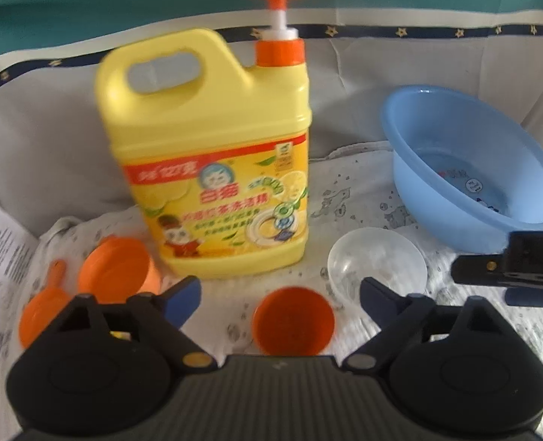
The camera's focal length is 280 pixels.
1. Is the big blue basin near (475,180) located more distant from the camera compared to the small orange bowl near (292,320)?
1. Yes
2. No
1
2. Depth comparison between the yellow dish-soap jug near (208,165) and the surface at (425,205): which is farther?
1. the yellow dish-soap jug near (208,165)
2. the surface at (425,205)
2
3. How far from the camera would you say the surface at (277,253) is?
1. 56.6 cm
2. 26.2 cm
2
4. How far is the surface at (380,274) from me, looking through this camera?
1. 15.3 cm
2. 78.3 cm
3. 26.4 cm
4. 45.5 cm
3
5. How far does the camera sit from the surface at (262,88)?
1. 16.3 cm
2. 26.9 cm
1
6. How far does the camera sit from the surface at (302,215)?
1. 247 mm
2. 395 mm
1
